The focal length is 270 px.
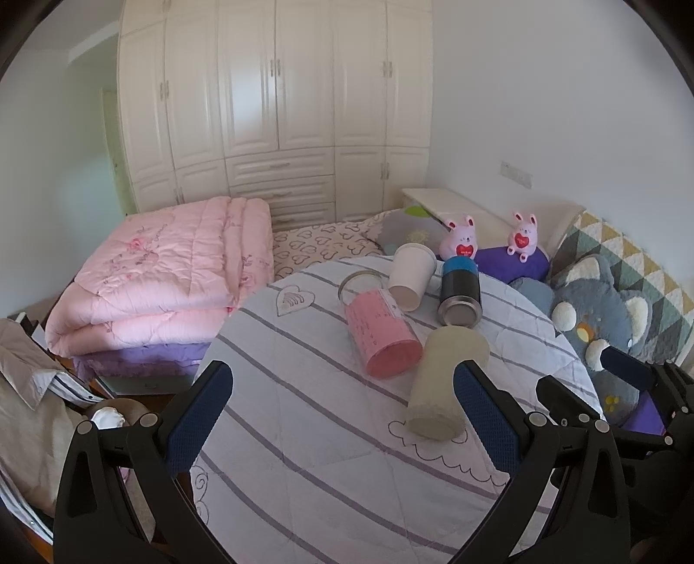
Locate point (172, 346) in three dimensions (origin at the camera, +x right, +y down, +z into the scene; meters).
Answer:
(-0.546, 0.197, 0.725)

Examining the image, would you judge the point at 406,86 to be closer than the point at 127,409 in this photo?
No

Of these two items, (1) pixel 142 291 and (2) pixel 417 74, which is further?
(2) pixel 417 74

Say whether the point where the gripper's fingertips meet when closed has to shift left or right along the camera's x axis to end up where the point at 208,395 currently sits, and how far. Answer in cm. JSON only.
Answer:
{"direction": "left", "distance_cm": 4.8}

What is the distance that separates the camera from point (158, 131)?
4.207 ft

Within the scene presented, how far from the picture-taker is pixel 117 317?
626 mm

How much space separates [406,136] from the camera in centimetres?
174.9

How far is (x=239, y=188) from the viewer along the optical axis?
5.560 feet

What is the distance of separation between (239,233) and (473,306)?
98.4cm

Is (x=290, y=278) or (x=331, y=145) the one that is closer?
(x=290, y=278)

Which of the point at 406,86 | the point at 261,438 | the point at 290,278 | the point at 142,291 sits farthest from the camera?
the point at 406,86

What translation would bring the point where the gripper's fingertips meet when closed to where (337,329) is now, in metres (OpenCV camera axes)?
(-0.005, 0.023, 0.216)

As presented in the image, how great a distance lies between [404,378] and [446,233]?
1.05 meters

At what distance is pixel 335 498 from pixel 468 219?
702mm

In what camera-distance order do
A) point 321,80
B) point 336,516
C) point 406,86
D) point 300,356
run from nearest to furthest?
point 336,516, point 300,356, point 321,80, point 406,86

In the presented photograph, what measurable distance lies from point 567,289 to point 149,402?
1.63m

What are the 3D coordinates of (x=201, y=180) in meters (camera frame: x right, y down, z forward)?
(-0.974, -0.735, 1.586)

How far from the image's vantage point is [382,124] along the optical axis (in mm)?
1667

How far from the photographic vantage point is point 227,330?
1.131ft

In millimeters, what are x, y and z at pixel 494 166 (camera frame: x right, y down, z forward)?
(875, -679, 1242)

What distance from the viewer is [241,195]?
1726 mm

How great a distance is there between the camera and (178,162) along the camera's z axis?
145.8 centimetres

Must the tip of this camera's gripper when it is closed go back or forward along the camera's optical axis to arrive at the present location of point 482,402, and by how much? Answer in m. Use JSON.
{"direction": "back", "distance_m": 0.052}

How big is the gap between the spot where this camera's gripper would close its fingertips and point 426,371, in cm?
13.9

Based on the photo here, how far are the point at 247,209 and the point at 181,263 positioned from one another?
59.9 centimetres

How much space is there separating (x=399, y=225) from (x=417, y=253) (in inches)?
37.64

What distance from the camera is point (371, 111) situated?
1.59 meters
